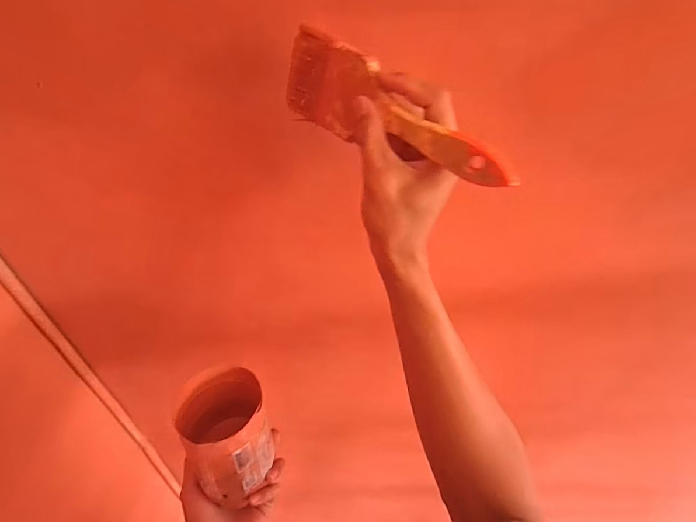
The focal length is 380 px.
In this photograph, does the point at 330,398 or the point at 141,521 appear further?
the point at 330,398

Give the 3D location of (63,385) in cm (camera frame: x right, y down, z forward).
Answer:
(-49.7, 21.6, 65.5)

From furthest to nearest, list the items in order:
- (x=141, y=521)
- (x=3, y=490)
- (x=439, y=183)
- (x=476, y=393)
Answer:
(x=141, y=521)
(x=3, y=490)
(x=476, y=393)
(x=439, y=183)

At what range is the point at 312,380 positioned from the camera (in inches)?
54.68

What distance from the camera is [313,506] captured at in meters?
1.331

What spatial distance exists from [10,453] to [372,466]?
3.585 feet

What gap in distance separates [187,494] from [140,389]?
1.535ft

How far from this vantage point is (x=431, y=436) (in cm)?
32.6

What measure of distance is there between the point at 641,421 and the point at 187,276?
123.9 cm

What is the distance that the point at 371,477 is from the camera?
53.65 inches

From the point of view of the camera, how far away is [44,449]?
2.134 feet

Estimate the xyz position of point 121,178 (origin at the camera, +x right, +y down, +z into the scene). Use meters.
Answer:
(-0.290, -0.106, 0.480)

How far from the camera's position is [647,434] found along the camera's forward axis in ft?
3.375

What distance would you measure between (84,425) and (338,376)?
2.796 feet

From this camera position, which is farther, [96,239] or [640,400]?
[640,400]

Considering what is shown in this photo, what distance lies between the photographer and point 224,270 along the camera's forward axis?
53.6cm

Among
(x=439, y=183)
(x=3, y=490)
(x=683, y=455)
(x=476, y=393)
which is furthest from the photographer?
(x=683, y=455)

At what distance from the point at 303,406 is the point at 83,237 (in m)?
1.044

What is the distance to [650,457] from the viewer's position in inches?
40.28

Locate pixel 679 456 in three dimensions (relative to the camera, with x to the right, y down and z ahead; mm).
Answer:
(840, 496, 951)

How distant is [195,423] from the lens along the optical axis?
0.370 metres

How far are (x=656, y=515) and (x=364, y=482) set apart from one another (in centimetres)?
85.5

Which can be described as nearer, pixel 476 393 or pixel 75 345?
pixel 476 393
